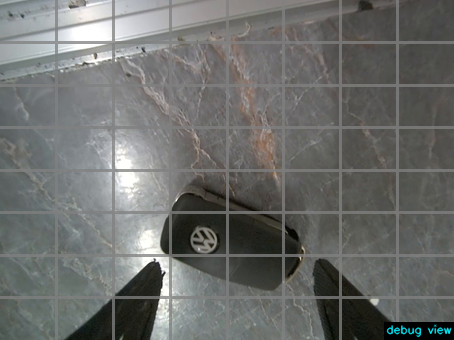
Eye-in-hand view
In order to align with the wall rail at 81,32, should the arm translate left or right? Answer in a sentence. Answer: With respect to the fingers, the wall rail at 81,32 is located on the left.
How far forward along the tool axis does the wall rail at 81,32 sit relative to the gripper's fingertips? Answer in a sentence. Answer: The fingertips would draw even with the wall rail at 81,32 after a forward move of 39 mm.
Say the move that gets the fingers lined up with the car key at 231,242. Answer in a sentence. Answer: To point right at the car key at 231,242, I need to shift 3 mm to the left and 19 mm up.
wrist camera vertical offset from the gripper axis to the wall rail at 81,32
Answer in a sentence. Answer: The gripper's vertical error to the wall rail at 81,32, expressed in its own frame, is 98 mm up.
